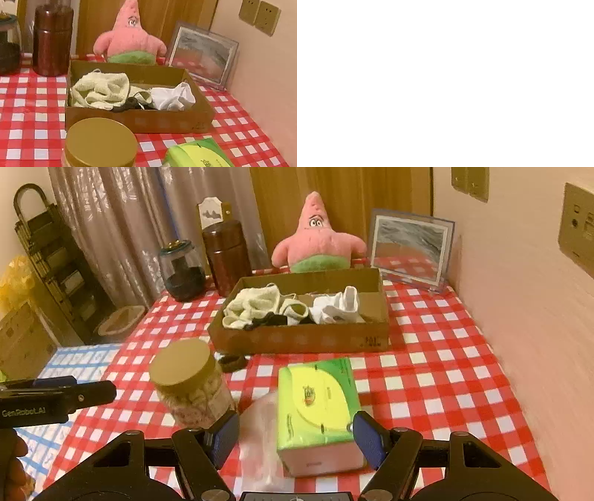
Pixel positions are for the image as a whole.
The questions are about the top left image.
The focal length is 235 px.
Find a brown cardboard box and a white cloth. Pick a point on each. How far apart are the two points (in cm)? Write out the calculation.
Brown cardboard box: at (141, 122), depth ≈ 49.2 cm
White cloth: at (173, 97), depth ≈ 49.5 cm
Difference in the image plane ≈ 8.8 cm
Depth difference = 49.5 − 49.2 = 0.3 cm
Straight-line distance = √(difference in the image plane² + depth difference²) = √(8.8² + 0.3²) = 8.8 cm
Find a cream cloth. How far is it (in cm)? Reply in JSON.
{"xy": [101, 88], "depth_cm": 48.6}
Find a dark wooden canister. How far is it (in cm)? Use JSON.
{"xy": [52, 40], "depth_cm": 59.7}
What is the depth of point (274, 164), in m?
0.480
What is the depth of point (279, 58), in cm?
51.5
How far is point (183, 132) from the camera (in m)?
0.532
